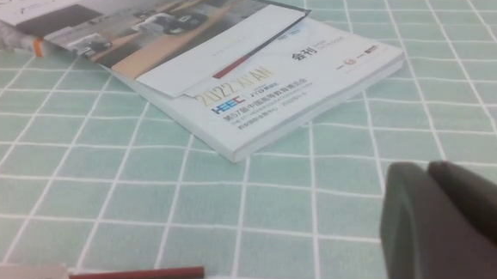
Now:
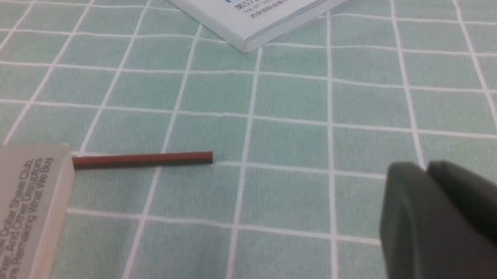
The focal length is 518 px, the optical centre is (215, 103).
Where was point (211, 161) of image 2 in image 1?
[202, 277]
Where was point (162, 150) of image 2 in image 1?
[156, 265]
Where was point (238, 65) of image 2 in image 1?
[228, 175]
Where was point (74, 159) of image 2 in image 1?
[71, 277]
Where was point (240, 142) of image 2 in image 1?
[230, 256]
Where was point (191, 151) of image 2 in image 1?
[183, 266]
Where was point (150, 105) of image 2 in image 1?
[144, 217]
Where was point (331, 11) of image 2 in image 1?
[313, 120]
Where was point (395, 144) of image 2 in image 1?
[377, 256]
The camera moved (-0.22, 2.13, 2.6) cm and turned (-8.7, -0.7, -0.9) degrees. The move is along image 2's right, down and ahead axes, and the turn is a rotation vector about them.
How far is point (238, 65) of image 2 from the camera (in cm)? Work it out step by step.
Match in image 1: (228, 175)
Lens distortion: small
With the camera's turn undone = (228, 175) rotated by (8.7, 0.7, 0.9) degrees = (234, 96)
Shift in y = 96 - 65 = 31 px
Pixels from centre = 96 - 103 = -7 px
Depth = (focal length * move down - pixels from centre * move ahead) / shift = (518 * 2.13 - (-7) * 2.6) / 31 = (1103.34 - (-18.2)) / 31 = 1121.54 / 31 = 36.2 cm
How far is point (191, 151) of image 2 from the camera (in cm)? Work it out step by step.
Match in image 1: (183, 266)
Lens distortion: small
With the camera's turn undone = (183, 266) rotated by (8.7, 0.7, 0.9) degrees = (189, 182)
Shift in y = 182 - 151 = 31 px
Pixels from centre = 182 - 103 = 79 px
Depth = (focal length * move down - pixels from centre * move ahead) / shift = (518 * 2.13 - 79 * 2.6) / 31 = (1103.34 - 205.4) / 31 = 897.94 / 31 = 29.0 cm
